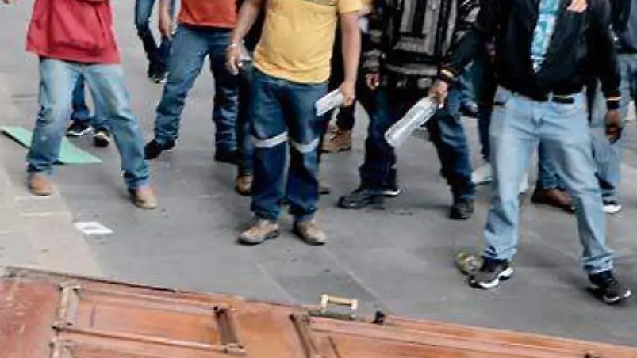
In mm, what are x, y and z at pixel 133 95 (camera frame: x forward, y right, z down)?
(12432, -1536, -698)

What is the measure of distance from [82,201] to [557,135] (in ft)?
9.32

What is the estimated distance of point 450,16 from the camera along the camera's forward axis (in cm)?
882

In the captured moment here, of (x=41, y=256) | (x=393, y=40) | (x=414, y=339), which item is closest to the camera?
(x=414, y=339)

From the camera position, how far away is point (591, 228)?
24.2ft

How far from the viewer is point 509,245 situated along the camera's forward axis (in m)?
7.50

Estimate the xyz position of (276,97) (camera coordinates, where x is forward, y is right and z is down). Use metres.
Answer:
(8.02, -0.22, -0.43)

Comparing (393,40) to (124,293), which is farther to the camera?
(393,40)

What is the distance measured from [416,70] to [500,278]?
178cm

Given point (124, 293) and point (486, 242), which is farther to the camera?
point (486, 242)

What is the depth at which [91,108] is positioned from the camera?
1078 centimetres

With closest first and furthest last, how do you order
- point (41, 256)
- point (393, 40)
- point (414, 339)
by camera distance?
point (414, 339) → point (41, 256) → point (393, 40)

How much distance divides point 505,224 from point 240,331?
2343 mm

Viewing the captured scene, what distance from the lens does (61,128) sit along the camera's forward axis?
28.1 ft

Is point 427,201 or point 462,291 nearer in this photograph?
point 462,291

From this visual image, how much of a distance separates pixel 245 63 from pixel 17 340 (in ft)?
14.2

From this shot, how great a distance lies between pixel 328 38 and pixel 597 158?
2.23 meters

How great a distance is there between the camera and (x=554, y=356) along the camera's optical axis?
18.8 ft

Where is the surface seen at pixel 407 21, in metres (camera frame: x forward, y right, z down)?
(8.90, 0.52, -0.92)

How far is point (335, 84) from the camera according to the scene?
9337 millimetres

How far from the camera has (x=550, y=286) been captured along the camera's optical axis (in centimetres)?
760

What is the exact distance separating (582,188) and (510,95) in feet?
1.92

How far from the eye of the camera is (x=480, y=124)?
1014cm
